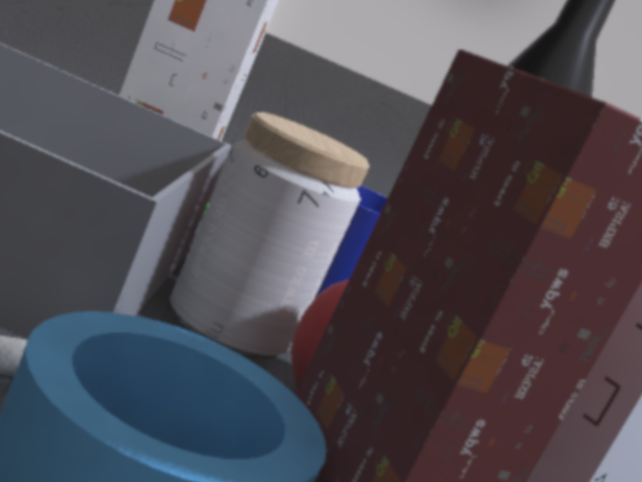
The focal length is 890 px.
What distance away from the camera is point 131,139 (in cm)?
57.4

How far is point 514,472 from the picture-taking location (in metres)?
0.274

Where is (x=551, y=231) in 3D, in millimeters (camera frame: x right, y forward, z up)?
(62, 245, 3)

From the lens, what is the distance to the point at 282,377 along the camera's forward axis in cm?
47.0

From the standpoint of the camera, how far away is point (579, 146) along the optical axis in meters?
0.239

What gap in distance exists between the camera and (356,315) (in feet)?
1.043

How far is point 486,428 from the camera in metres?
0.264

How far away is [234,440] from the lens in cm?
32.7

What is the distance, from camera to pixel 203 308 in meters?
0.462

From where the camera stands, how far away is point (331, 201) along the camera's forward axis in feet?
1.478

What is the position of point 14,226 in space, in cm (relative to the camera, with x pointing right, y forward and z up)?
(-13.2, 37.6, 0.7)
